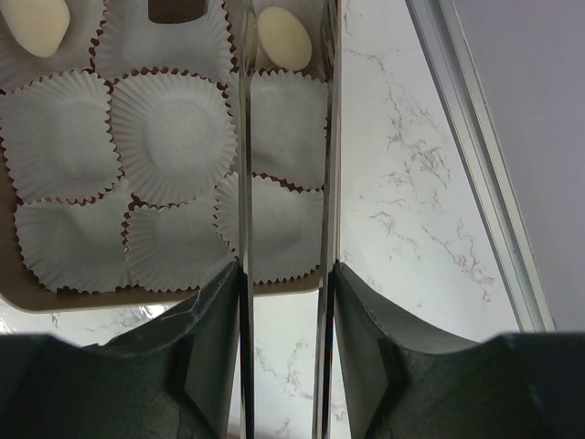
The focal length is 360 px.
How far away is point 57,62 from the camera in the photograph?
19.8 cm

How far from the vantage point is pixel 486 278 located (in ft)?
0.945

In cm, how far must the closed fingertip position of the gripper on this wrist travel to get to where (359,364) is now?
6.2

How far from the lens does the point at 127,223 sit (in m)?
0.210

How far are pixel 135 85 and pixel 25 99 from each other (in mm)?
60

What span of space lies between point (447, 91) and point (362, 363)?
8.97 inches

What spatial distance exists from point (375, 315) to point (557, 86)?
0.750 feet

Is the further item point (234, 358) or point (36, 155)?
point (36, 155)

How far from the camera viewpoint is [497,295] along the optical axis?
0.962 ft

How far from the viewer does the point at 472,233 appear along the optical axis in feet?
0.911

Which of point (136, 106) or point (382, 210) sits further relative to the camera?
point (382, 210)

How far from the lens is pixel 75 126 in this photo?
0.215m

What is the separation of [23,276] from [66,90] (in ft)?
0.355

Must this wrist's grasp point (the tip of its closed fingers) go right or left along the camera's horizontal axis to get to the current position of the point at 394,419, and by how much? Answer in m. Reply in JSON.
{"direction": "right", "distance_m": 0.021}

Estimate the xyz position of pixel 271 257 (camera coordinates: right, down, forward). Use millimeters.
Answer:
(-13, 26, 251)

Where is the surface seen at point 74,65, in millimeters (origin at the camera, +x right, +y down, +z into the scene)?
(-121, -87, 198)

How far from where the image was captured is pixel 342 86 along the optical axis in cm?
24.1

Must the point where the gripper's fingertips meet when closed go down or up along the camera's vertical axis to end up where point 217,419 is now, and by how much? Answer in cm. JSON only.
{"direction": "down", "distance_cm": 3.3}

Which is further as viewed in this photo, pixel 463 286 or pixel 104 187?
pixel 463 286

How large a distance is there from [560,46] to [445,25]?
7.1 cm

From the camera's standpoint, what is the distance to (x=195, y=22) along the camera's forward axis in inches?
7.91

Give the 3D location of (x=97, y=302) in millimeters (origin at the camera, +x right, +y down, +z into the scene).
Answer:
(-109, 46, 199)

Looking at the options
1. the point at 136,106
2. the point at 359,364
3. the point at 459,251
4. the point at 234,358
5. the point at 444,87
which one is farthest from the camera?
the point at 459,251

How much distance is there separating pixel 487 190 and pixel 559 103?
0.073 meters

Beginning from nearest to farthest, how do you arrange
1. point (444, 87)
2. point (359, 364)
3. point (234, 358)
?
point (359, 364) < point (234, 358) < point (444, 87)

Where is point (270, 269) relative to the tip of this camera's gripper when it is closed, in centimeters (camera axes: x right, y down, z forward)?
(-1.2, 1.2, 8.8)

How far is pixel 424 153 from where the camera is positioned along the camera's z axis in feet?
0.847
